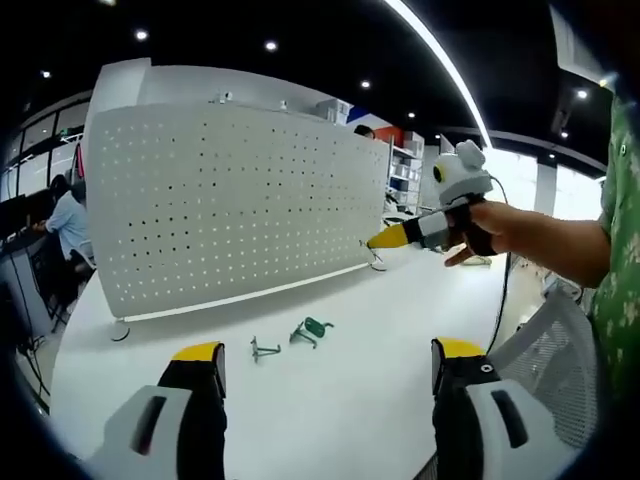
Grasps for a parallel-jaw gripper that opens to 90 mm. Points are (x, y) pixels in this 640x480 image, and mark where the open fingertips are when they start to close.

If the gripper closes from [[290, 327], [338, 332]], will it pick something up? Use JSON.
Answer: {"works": false, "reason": "slips"}

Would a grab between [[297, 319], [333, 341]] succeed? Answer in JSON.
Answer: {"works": true}

